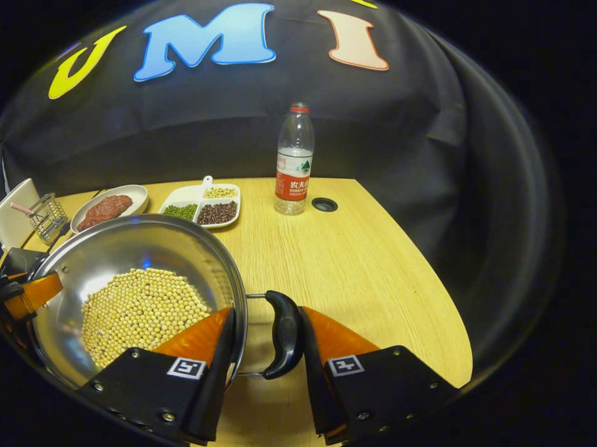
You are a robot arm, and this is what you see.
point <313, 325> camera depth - 10.7 centimeters
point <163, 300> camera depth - 15.7 centimeters
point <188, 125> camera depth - 36.0 centimeters
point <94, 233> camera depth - 15.0 centimeters
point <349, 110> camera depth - 41.1 centimeters
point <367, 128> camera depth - 44.7 centimeters
